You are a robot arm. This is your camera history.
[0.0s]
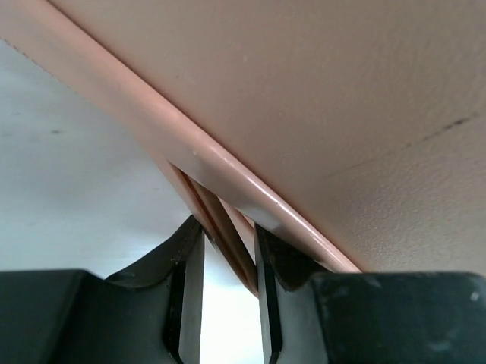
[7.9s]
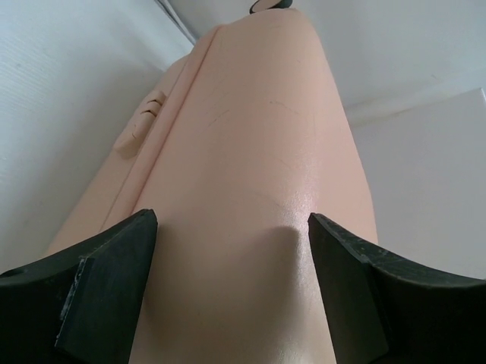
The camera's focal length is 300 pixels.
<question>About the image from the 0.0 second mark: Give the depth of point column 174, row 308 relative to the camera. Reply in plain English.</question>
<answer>About 72 mm from the camera.</answer>
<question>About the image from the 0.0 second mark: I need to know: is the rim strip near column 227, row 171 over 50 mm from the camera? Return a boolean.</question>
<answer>True</answer>
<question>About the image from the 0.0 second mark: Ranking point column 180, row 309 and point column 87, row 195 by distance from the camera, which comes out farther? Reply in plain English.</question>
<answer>The more distant is point column 87, row 195.</answer>
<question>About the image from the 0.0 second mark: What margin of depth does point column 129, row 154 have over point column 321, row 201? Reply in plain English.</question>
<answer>Roughly 80 mm farther from the camera.</answer>
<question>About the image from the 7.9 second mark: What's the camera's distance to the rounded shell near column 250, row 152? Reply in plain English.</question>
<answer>Roughly 160 mm.</answer>
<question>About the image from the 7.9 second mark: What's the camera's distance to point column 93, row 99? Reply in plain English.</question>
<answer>Close to 312 mm.</answer>
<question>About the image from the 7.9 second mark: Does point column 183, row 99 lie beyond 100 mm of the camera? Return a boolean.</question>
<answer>True</answer>
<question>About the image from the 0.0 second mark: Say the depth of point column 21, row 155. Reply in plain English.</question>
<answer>142 mm or so.</answer>
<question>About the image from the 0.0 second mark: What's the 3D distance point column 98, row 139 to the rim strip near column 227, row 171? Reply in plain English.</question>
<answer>Close to 110 mm.</answer>
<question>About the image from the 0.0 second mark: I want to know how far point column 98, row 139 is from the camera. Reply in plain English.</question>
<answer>Close to 164 mm.</answer>
